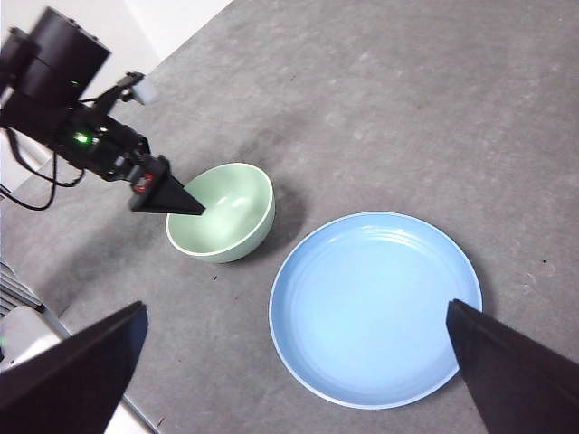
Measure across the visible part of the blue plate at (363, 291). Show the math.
Actual size ~ 19.7 cm
Edges: (335, 403), (408, 216)
Size in the image = sqrt((408 - 335)**2 + (403 - 216)**2) = 201 px
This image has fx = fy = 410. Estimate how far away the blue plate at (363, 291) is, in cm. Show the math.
Distance from the camera = focal length * actual size / size in the image = 410 * 19.7 / 201 = 40.2 cm
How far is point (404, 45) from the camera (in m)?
0.651
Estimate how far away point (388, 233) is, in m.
0.441
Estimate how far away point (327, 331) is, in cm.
40.2
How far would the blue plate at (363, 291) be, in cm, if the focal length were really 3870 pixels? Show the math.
Distance from the camera = focal length * actual size / size in the image = 3870 * 19.7 / 201 = 379.3 cm
